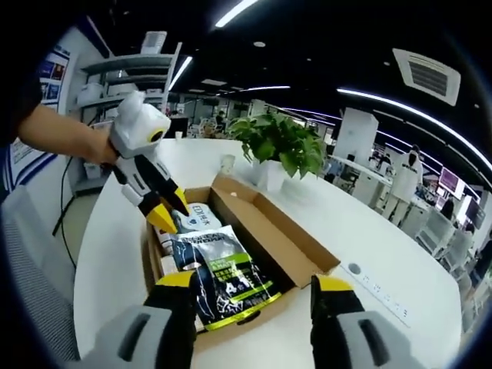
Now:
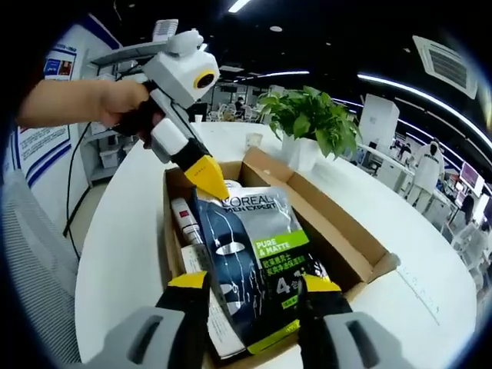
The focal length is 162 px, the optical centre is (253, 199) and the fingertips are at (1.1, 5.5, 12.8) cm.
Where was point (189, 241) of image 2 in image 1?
[167, 252]
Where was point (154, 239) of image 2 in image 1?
[139, 250]
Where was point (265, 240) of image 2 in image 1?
[216, 260]
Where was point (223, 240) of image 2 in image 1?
[187, 261]
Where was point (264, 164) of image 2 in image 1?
[231, 188]
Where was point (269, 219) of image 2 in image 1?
[220, 247]
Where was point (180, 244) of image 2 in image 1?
[160, 254]
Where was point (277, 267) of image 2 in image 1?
[226, 276]
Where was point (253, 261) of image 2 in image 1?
[208, 273]
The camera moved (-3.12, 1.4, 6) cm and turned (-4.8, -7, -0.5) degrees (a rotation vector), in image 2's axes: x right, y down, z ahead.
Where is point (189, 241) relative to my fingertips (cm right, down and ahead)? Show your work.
Match in image 1: (167, 252)
Lens distortion: too large to triangulate
Estimated depth ≈ 21.5 cm
Right of the camera ≈ -9.2 cm
Down from the camera ≈ 6.0 cm
Offset = (right, down, depth) - fingertips = (-9.2, 6.0, 21.5) - (1.1, 5.5, 12.8) = (-10.3, 0.5, 8.7) cm
Between the fingers? no
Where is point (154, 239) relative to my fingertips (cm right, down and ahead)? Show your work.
Match in image 1: (139, 250)
Lens distortion: too large to triangulate
Estimated depth ≈ 22.8 cm
Right of the camera ≈ -16.4 cm
Down from the camera ≈ 6.7 cm
Offset = (right, down, depth) - fingertips = (-16.4, 6.7, 22.8) - (1.1, 5.5, 12.8) = (-17.5, 1.2, 10.0) cm
Between the fingers? no
